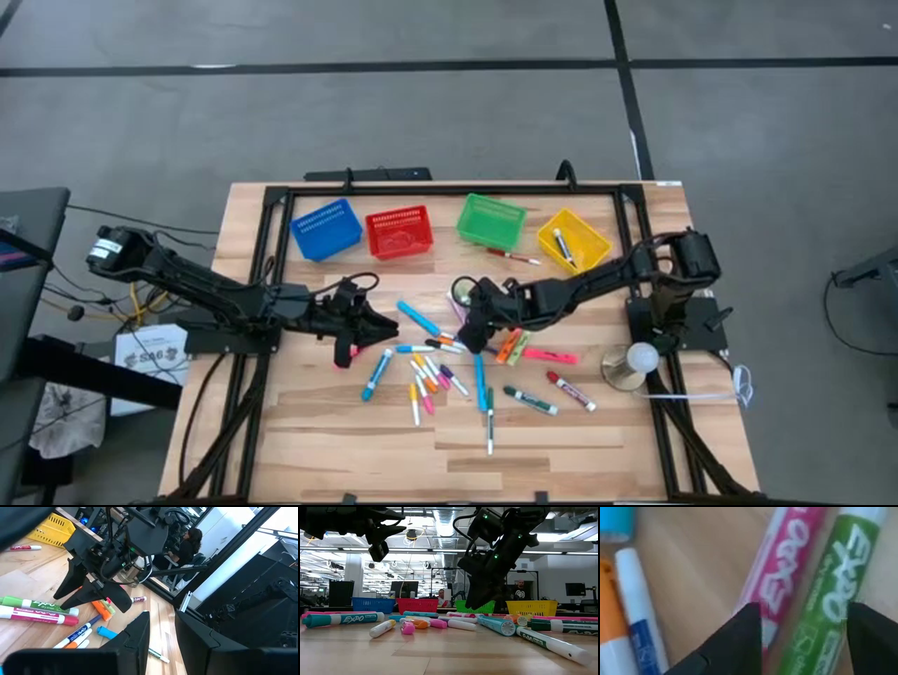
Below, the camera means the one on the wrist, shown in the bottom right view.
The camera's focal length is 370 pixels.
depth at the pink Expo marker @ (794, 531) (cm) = 13
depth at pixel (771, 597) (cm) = 13
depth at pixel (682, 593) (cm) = 15
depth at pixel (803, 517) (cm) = 13
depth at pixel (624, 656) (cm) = 14
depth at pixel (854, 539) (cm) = 12
